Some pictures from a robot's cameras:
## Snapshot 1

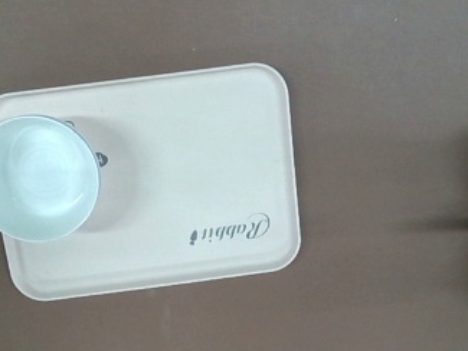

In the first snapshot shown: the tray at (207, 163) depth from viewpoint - 57 cm
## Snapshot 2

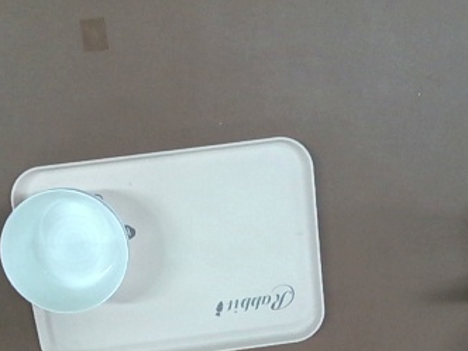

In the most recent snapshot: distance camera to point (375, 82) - 57 cm
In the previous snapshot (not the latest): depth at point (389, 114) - 59 cm
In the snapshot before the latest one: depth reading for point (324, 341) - 64 cm
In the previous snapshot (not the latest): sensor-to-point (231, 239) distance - 59 cm
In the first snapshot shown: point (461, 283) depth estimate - 64 cm
